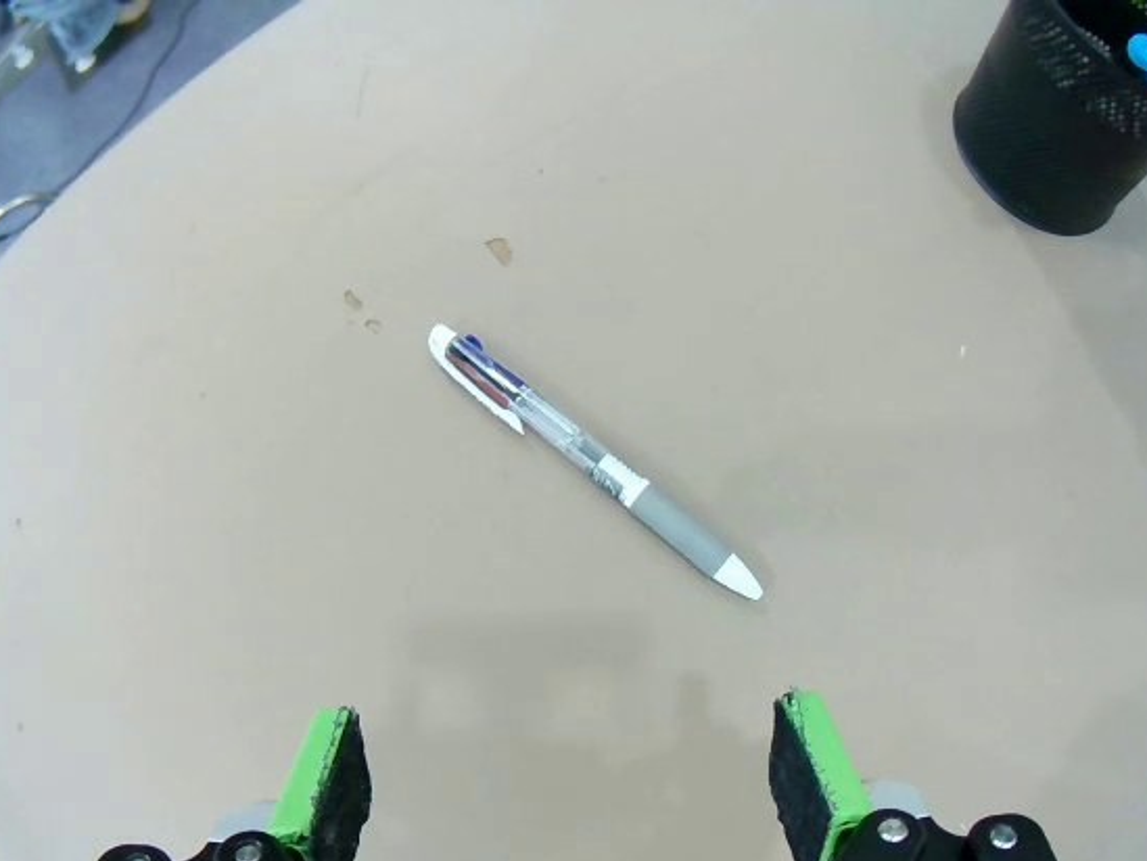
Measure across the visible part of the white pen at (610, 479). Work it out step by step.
Actual size ≈ 14.1 cm
Edge pixels: (433, 333), (755, 599)
Size in the image = √((755 − 433)² + (599 − 333)²) = 418 px
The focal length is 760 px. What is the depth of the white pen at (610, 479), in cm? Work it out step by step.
Depth = focal length × actual size ÷ size in the image = 760 × 14.1 ÷ 418 = 25.6 cm
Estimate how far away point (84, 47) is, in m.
1.38
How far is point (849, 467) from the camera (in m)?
0.24
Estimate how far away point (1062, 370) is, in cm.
22.9
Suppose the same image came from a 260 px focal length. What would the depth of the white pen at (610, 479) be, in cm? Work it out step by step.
Depth = focal length × actual size ÷ size in the image = 260 × 14.1 ÷ 418 = 8.8 cm
